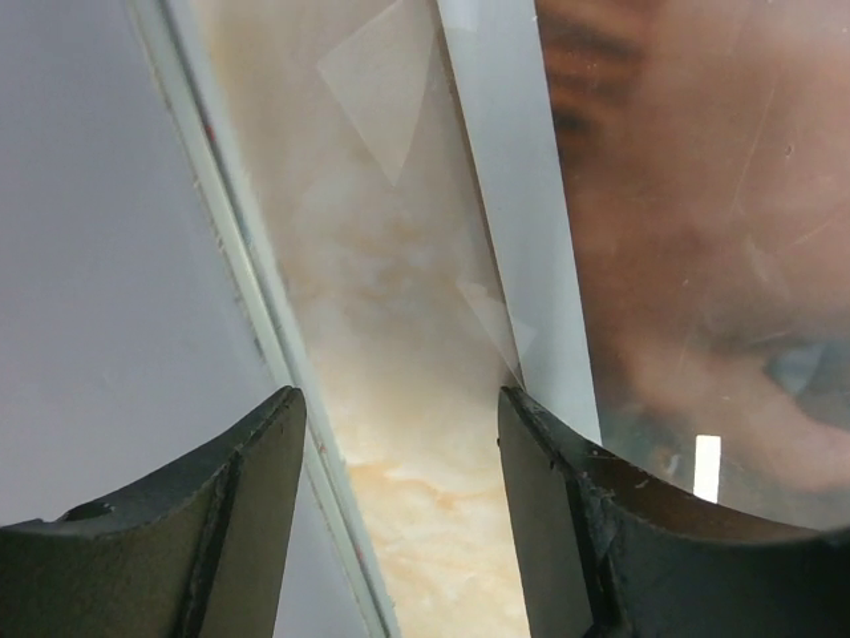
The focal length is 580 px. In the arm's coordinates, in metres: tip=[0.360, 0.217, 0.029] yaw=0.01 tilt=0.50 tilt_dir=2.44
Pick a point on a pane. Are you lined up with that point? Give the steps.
Pane: at (753, 116)
Where the gripper would land: (416, 370)
Gap right in the image ≈ 0.062 m
Gap up in the image ≈ 0.073 m
Image right, in the arm's axes = (cos(yaw), sin(yaw)) = (cos(0.01), sin(0.01)) = (1.000, 0.010)
Image up, in the arm's axes = (-sin(yaw), cos(yaw)) = (-0.010, 1.000)
Move = gap right * image right + gap up * image up = 0.062 * (1.000, 0.010) + 0.073 * (-0.010, 1.000) = (0.061, 0.074) m
Target = tip + move = (0.360, 0.217) + (0.061, 0.074) = (0.421, 0.291) m
Distance to move = sqrt(0.061^2 + 0.074^2) = 0.096 m
Lined up (within 0.02 m)? 0.096 >= 0.02, so no
